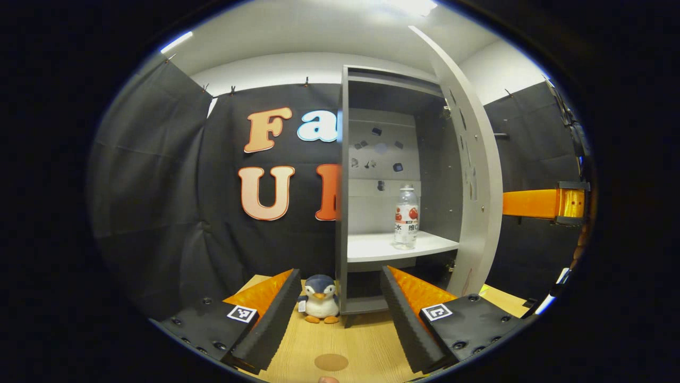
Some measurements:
Measure the surface at (295, 185) to the surface at (405, 190), straight line. Round it.
About 0.51 meters.

How far is the surface at (243, 128) to the surface at (296, 213)? Round it.
About 0.64 meters.

Depth-wise, which is further back, the surface at (223, 98) or the surface at (405, 190)?
The surface at (223, 98).

How far back from the lens is the surface at (243, 128)? Round it.
About 0.79 meters.

